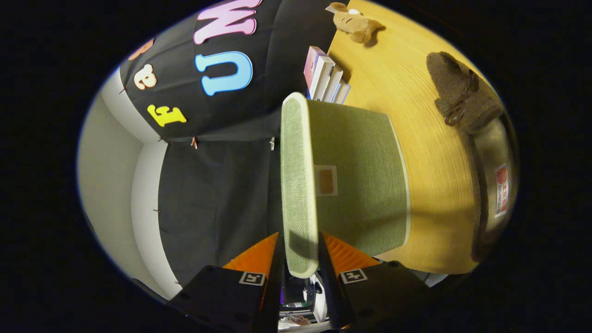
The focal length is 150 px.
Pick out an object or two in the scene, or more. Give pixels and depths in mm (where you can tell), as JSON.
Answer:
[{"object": "table", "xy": [416, 138], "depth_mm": 185}, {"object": "plush toy", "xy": [354, 21]}, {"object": "brown shoe", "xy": [463, 92]}, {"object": "green storage box lid", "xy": [300, 185]}]

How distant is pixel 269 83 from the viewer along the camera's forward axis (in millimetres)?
669

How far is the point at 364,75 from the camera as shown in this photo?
284 mm

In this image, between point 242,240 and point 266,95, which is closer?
point 266,95

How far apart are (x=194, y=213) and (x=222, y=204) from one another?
0.852ft

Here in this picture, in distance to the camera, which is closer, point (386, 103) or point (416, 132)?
point (416, 132)

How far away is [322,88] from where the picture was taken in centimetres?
36.4

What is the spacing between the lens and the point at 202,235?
849 mm

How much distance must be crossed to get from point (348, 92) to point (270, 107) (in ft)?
2.10

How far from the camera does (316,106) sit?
0.646 ft

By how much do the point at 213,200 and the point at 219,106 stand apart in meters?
0.74

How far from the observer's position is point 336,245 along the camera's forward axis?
109 millimetres

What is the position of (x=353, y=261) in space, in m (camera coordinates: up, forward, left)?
(-0.069, 0.081, -0.036)

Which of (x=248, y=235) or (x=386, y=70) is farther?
(x=248, y=235)

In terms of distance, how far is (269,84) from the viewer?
2.204 feet

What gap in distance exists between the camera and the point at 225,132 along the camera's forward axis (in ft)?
3.46

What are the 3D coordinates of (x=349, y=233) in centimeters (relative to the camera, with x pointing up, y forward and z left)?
(-8.7, 16.7, -6.1)

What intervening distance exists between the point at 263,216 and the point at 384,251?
0.92 metres
